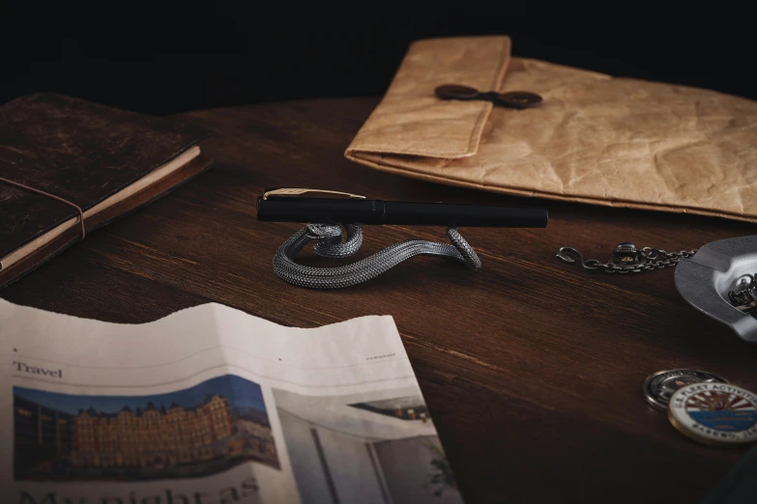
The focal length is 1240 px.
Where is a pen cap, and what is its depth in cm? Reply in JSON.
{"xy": [320, 210], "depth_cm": 57.7}
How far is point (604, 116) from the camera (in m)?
0.728
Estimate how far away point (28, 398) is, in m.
0.499
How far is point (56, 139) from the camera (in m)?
0.670
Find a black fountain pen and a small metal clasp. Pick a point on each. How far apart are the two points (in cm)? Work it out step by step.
Black fountain pen: at (391, 211), depth ≈ 58.0 cm
Small metal clasp: at (582, 263), depth ≈ 61.4 cm
Difference in the image plane ≈ 9.8 cm
Depth difference = 61.4 − 58.0 = 3.4 cm
Straight-line distance = √(difference in the image plane² + depth difference²) = √(9.8² + 3.4²) = 10.4 cm
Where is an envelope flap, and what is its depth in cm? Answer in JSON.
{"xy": [430, 113], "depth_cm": 71.6}
